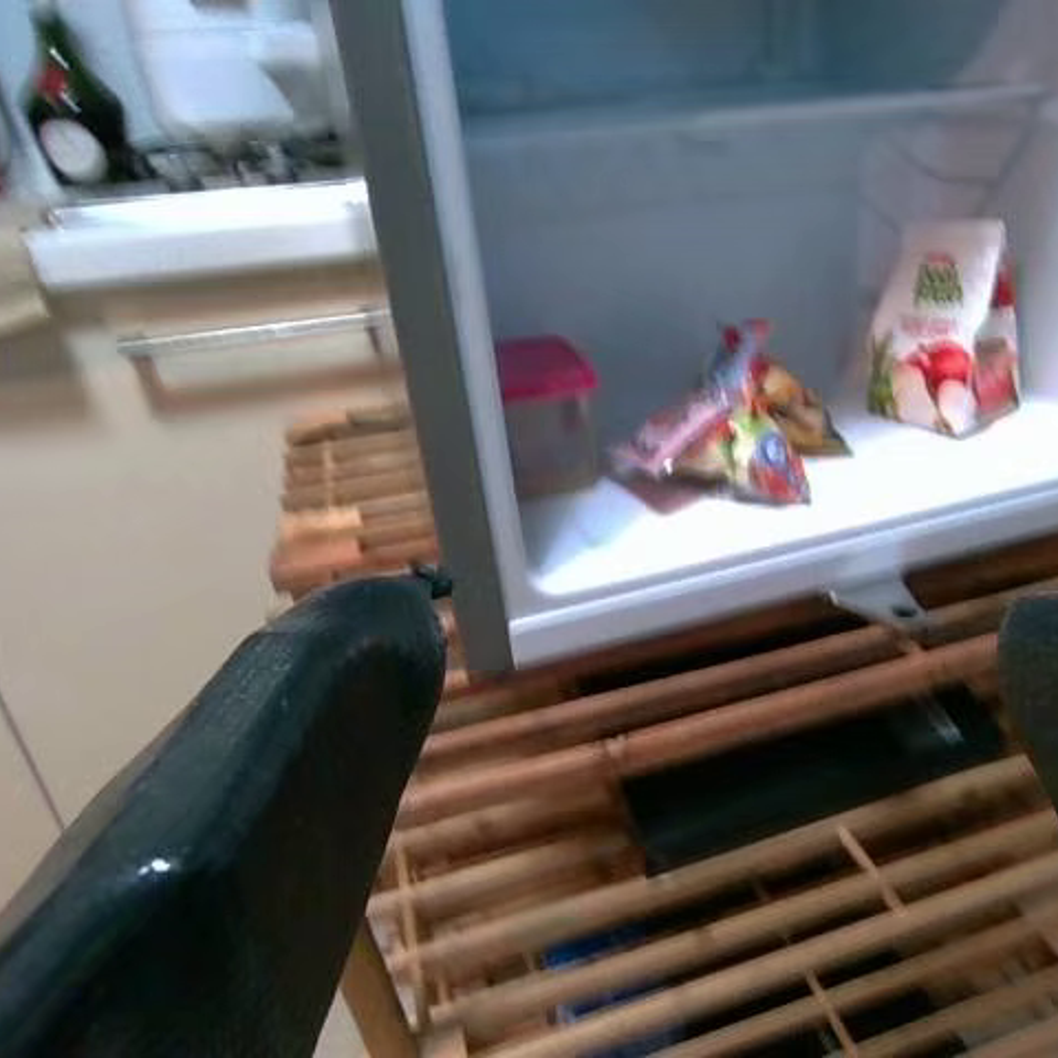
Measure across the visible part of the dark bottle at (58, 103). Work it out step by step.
Real span ≈ 9.0 cm
Edge pixels: (27, 118), (105, 83)
Apparent span = sqrt((105 - 27)^2 + (118 - 83)^2) = 85 px
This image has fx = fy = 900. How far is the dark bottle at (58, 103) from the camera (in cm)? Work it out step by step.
Distance = focal length * real span / apparent span = 900 * 9.0 / 85 = 95.3 cm
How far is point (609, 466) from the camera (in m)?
0.52
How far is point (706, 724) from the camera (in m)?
0.41
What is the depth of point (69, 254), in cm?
65.7
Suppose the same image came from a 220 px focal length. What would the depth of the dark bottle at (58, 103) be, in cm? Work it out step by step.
Distance = focal length * real span / apparent span = 220 * 9.0 / 85 = 23.3 cm
